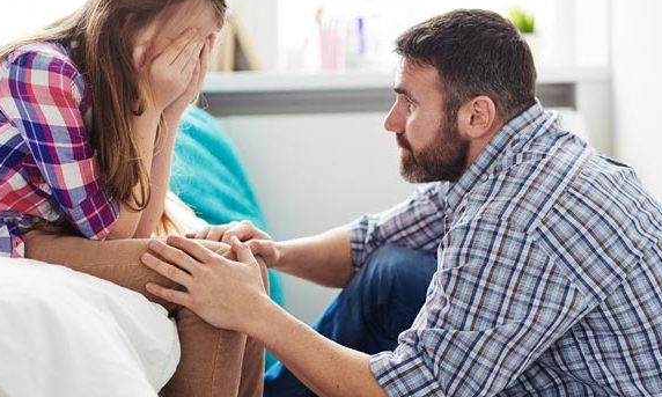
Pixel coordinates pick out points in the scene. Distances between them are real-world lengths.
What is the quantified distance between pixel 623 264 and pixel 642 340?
11cm

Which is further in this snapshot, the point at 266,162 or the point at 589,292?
the point at 266,162

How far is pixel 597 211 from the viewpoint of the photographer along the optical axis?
122 cm

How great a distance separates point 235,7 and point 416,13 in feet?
1.74

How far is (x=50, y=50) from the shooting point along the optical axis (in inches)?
51.3

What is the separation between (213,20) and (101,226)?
0.37 m

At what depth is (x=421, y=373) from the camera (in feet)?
3.93

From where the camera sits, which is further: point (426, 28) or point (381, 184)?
point (381, 184)

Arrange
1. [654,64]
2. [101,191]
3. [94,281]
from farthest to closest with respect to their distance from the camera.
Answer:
[654,64] > [101,191] > [94,281]

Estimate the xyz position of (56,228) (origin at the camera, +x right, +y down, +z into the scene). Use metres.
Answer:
(-0.41, 0.04, 1.36)

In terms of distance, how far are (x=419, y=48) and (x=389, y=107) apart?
3.48 feet

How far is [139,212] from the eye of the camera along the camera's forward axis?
139 cm

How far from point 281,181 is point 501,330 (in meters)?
1.23

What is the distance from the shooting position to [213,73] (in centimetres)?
240

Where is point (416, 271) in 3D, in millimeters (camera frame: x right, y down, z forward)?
(148, 127, 1613)

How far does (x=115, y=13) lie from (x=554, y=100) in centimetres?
148

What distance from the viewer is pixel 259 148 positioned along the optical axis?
2331mm

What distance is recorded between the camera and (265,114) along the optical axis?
2479mm

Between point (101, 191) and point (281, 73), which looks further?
point (281, 73)

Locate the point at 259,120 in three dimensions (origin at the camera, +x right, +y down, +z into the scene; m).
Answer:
(-0.18, -0.20, 2.32)

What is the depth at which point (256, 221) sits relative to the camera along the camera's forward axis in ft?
6.76

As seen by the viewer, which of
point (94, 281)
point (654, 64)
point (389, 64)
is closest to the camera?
point (94, 281)

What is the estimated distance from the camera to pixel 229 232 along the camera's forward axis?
4.84 ft
